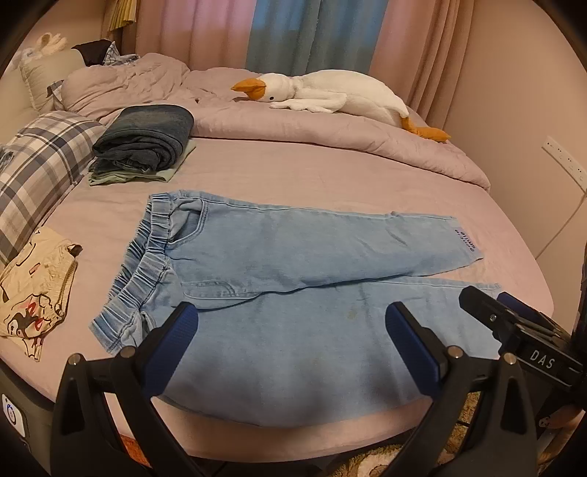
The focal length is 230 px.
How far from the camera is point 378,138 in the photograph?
0.605 m

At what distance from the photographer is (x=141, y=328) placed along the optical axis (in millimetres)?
159

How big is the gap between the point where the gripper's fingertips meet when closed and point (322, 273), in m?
0.154

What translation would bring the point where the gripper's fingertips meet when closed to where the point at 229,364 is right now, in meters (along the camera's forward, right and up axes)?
(0.061, -0.063, -0.085)

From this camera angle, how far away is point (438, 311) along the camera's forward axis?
0.271 metres

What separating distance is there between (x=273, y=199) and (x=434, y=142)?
77.4 centimetres

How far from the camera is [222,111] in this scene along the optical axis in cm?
51.0

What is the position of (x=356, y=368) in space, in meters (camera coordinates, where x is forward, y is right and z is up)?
(0.203, 0.065, -0.133)

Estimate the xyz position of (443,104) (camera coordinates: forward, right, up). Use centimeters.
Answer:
(132.6, 125.2, 115.0)

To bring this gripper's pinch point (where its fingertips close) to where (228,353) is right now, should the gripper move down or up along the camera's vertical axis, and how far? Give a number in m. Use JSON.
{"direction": "down", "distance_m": 0.077}

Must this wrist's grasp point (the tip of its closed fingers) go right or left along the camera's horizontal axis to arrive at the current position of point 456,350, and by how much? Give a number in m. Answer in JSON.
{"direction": "right", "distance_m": 0.062}

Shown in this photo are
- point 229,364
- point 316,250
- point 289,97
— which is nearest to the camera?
point 229,364

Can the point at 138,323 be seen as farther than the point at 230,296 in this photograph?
No

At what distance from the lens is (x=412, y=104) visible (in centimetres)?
134.3

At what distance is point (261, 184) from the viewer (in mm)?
420

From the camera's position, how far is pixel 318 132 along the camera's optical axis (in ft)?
1.846

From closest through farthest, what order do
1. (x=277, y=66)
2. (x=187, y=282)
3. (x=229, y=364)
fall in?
(x=229, y=364)
(x=187, y=282)
(x=277, y=66)

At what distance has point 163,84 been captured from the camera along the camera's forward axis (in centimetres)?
63.5

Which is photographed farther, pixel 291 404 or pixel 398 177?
pixel 398 177

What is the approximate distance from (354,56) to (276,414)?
163.1 cm

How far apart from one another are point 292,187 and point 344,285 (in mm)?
224

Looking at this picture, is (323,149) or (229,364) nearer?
(229,364)

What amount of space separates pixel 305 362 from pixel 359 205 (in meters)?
0.312

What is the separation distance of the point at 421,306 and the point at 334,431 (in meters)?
0.204

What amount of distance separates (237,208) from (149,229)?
0.463 feet

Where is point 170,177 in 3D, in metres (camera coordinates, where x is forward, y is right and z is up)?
(0.390, -0.244, 0.126)

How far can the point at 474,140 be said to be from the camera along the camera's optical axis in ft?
3.815
